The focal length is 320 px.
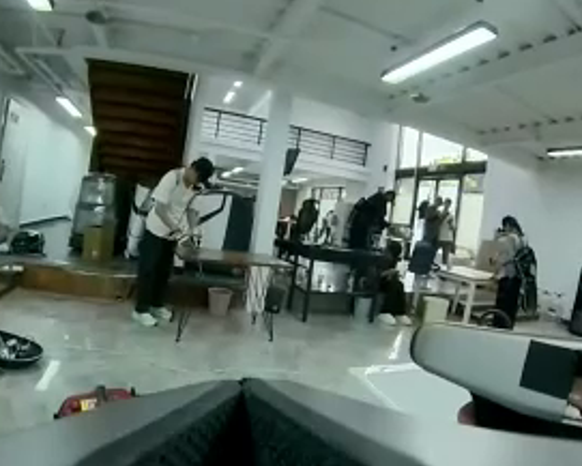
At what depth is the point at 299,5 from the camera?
2.13 metres

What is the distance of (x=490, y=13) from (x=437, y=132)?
2517 millimetres

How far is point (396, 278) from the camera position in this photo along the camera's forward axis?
4.06 metres

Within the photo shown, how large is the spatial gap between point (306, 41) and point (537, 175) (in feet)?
16.59

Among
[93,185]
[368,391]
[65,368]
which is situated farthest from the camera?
[93,185]

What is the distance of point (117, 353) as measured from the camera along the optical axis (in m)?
2.03

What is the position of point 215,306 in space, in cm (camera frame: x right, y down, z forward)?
(-77.6, 77.5, 330.6)

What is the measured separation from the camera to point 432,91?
3.43m

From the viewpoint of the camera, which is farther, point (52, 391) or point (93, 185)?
point (93, 185)

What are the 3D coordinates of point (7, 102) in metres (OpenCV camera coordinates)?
(-3.707, -1.751, 3.147)

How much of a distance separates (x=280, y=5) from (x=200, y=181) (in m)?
1.60

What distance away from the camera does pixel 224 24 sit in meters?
2.30

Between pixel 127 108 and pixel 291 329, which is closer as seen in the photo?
pixel 291 329

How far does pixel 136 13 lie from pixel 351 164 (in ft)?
14.19

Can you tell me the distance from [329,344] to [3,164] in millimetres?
4752

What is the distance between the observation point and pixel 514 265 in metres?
3.68

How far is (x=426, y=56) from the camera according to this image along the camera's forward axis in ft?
7.42

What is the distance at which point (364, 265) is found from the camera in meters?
3.88

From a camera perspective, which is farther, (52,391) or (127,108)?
(127,108)

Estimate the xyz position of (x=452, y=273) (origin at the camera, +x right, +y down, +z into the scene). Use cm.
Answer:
(207.5, 52.7, 405.4)

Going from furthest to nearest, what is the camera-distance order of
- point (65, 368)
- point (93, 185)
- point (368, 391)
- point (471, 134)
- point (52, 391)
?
point (471, 134) → point (93, 185) → point (65, 368) → point (52, 391) → point (368, 391)

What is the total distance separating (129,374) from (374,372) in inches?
58.49

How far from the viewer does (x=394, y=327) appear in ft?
12.68
